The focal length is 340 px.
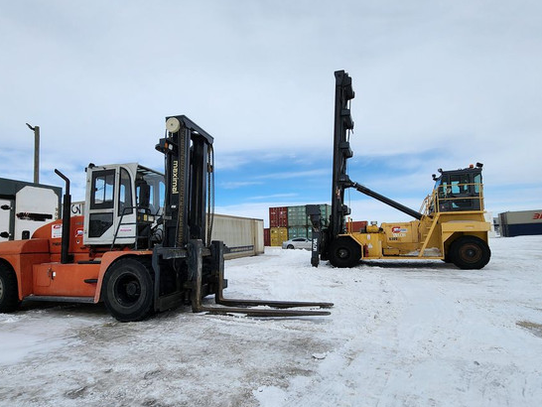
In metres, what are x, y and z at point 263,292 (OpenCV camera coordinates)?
(-0.18, 2.15, 8.10)

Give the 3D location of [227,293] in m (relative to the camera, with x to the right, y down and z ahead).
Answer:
(-1.02, 2.13, 7.92)

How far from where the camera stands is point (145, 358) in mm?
3770

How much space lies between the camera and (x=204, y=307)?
6042 mm

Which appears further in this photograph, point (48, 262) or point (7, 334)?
point (48, 262)

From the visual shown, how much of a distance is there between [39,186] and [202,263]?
20.3ft

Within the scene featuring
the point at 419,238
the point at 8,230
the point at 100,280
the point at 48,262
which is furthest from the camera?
the point at 419,238

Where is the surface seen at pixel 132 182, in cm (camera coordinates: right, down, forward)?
(-257, -39, 622)

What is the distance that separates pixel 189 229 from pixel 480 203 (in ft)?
37.8

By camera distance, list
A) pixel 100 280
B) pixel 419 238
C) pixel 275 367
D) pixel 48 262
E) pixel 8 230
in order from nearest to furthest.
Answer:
1. pixel 275 367
2. pixel 100 280
3. pixel 48 262
4. pixel 8 230
5. pixel 419 238

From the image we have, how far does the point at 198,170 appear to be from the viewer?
6.91 meters

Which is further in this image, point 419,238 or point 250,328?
point 419,238

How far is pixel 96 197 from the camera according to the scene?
638 cm

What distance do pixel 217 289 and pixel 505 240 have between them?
124 ft

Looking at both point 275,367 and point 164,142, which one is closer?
point 275,367

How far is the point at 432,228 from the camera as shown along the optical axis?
42.9 ft

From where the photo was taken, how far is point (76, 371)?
11.2ft

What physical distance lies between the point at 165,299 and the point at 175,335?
1.06m

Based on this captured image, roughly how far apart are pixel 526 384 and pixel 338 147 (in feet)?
40.0

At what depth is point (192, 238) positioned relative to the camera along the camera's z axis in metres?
6.69

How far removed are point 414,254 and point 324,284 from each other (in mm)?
6478

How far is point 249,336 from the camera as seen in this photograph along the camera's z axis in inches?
182

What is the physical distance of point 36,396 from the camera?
9.50 feet
